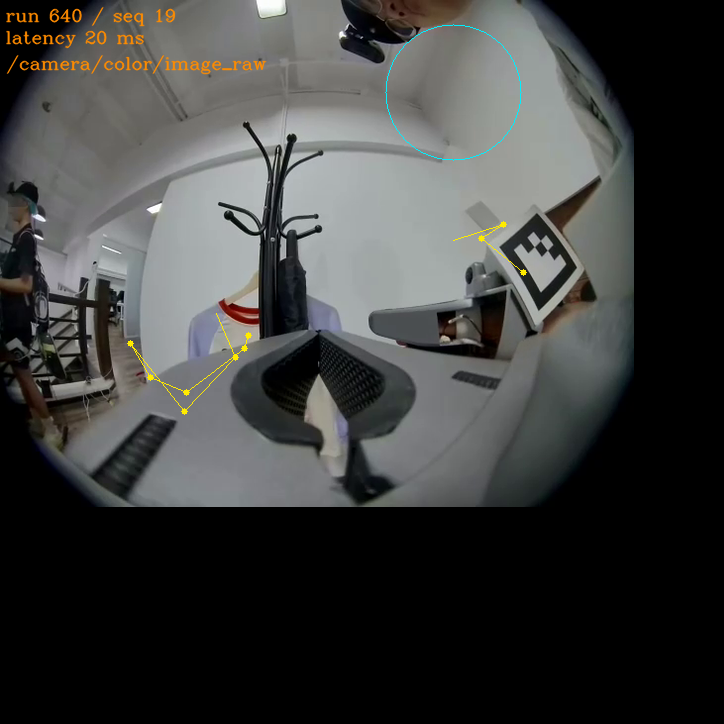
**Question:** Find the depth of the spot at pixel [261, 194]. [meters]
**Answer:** 0.83

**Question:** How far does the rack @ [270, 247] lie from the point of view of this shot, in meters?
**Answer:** 0.37

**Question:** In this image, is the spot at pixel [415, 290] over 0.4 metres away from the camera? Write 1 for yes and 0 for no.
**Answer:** 1

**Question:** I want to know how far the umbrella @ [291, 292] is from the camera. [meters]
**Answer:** 0.32

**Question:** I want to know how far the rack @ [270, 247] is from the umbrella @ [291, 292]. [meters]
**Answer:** 0.13

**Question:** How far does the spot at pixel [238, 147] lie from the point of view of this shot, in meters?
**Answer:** 0.92

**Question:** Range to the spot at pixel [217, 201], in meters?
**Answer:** 0.83

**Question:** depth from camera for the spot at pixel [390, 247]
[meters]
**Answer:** 0.72

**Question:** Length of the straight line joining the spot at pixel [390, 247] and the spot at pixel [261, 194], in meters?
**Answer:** 0.79

